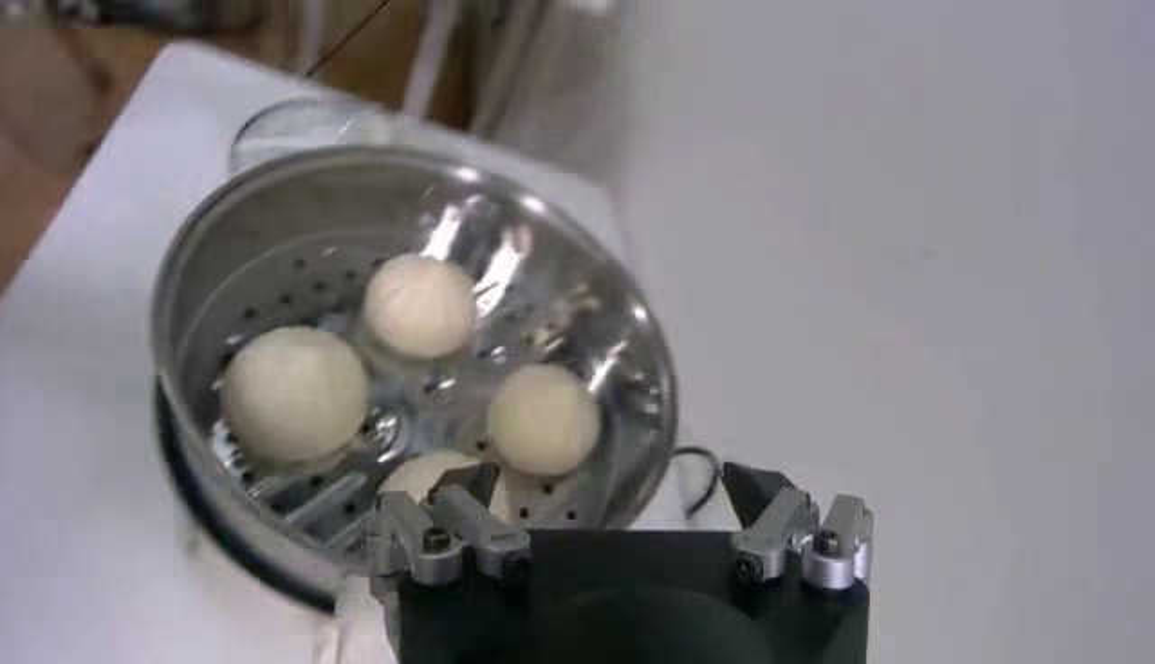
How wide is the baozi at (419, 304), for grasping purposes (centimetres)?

7.3 centimetres

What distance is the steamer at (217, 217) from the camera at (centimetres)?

31.6 centimetres

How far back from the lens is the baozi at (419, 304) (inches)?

14.9 inches

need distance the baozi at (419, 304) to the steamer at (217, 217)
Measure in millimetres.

120 millimetres

